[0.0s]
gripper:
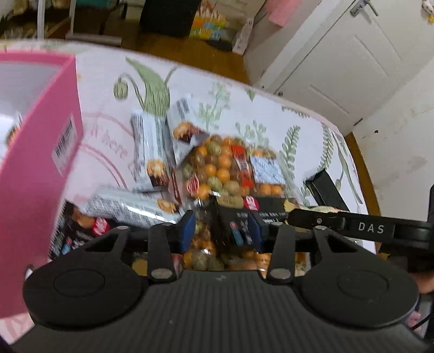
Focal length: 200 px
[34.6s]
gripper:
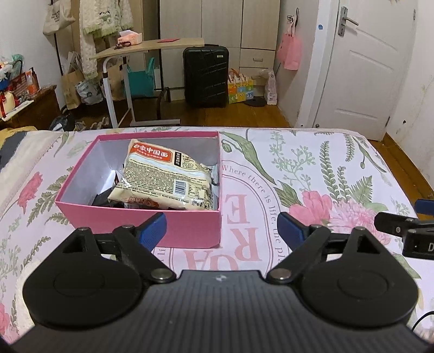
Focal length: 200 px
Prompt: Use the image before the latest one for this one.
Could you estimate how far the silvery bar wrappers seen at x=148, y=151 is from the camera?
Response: ~19.9 centimeters

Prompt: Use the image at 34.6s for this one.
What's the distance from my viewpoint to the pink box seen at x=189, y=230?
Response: ~28.9 centimeters

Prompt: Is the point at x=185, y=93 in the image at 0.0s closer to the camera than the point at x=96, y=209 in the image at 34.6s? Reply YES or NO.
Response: NO

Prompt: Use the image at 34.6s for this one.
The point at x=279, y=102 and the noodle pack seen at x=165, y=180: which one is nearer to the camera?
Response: The noodle pack seen at x=165, y=180

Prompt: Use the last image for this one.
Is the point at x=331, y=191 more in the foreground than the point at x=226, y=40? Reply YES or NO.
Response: YES

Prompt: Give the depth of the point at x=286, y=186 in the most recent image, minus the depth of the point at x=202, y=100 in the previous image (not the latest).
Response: 13.1 centimeters

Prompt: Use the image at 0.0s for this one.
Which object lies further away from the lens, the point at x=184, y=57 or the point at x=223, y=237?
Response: The point at x=184, y=57

